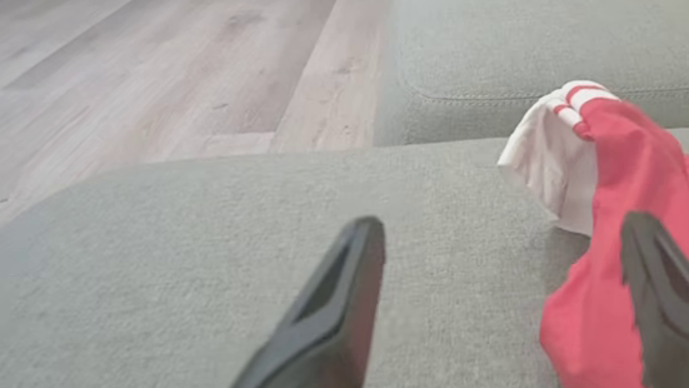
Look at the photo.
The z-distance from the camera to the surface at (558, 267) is 28.0 cm.
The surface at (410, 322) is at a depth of 27.0 cm.
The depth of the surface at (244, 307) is 30.4 cm.
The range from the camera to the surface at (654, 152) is 21.4 cm.
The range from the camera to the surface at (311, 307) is 9.1 cm.
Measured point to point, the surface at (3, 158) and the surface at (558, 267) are 134.8 cm apart.
